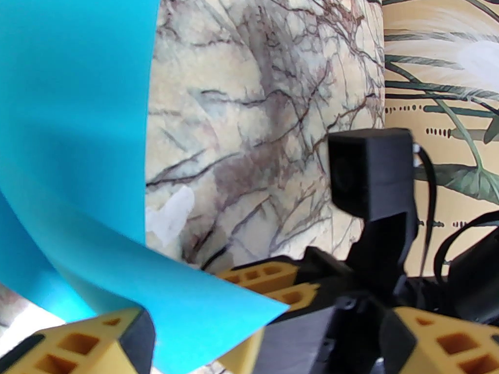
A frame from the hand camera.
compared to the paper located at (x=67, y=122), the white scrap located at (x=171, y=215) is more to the right in this shot.
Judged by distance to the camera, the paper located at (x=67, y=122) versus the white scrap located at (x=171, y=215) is closer.
